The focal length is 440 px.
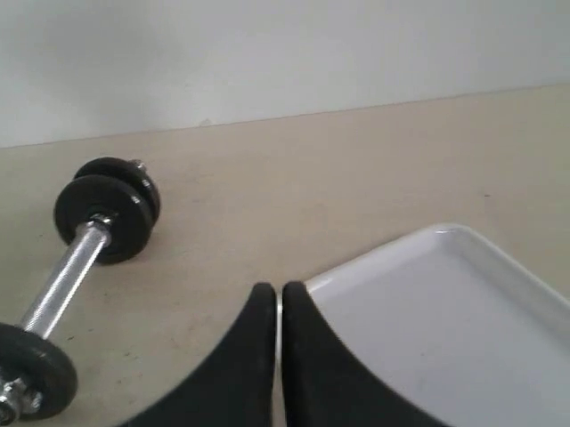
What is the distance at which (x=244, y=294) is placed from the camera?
379 mm

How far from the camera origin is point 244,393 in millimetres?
68

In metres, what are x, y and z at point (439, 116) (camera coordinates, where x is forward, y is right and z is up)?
(0.561, 0.199, 0.100)

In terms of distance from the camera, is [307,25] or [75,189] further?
[307,25]

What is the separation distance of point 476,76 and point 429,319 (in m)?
0.379

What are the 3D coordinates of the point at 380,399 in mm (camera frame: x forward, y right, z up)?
(67, 15, -31)

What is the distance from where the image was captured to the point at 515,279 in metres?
0.338

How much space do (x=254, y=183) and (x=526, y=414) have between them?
1.107 ft

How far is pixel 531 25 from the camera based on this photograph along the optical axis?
530 mm

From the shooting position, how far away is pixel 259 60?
0.586 m

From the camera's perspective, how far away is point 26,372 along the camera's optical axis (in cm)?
27.3

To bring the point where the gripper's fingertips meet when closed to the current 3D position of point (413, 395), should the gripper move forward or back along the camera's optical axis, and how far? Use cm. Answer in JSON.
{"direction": "forward", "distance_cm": 16.5}

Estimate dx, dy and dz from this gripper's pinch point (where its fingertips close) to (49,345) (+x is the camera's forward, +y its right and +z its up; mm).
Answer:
(162, -148, -64)

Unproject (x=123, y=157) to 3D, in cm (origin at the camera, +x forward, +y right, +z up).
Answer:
(62.3, -22.6, 5.2)

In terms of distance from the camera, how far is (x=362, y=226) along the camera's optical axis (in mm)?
421

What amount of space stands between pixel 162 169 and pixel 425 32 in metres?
0.374

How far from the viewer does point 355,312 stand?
34.4cm

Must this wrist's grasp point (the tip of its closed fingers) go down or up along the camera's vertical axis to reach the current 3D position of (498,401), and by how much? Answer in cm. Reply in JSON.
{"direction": "down", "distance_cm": 9.6}

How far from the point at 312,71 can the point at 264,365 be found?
0.551m

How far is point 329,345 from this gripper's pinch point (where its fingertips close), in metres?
0.037

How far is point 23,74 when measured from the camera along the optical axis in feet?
2.062

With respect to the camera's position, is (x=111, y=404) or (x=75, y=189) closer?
(x=111, y=404)

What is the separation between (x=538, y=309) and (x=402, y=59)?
1.185 feet

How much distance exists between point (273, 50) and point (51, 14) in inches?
11.41

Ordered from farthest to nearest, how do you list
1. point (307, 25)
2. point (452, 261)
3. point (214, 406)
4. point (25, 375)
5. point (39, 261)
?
point (307, 25) > point (39, 261) > point (452, 261) > point (25, 375) > point (214, 406)

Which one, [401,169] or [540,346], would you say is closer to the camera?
[540,346]

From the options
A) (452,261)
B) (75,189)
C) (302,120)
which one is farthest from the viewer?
(302,120)
